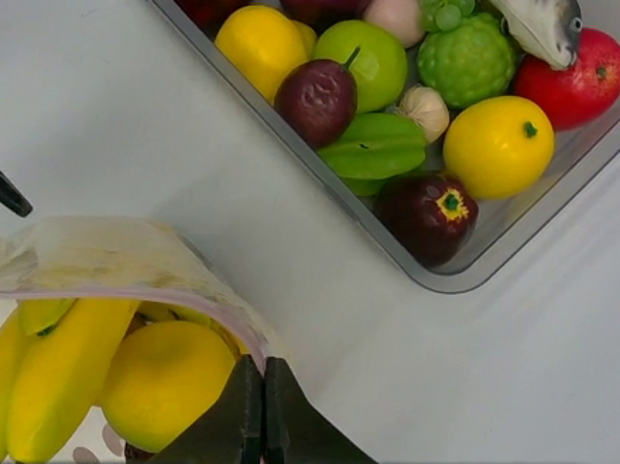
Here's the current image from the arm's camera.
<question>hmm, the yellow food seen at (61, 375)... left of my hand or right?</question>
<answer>Left</answer>
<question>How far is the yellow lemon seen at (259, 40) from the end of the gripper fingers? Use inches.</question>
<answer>13.2 in</answer>
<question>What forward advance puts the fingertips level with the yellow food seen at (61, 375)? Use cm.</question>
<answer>3.2 cm</answer>
